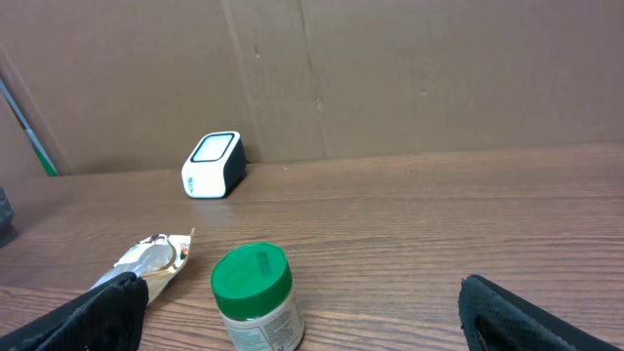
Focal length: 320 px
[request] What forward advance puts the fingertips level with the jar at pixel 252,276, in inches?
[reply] Approx. 5.0 inches.
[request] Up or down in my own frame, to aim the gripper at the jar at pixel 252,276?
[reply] Down.
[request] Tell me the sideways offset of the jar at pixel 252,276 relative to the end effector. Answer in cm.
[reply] 4.7 centimetres to the left.
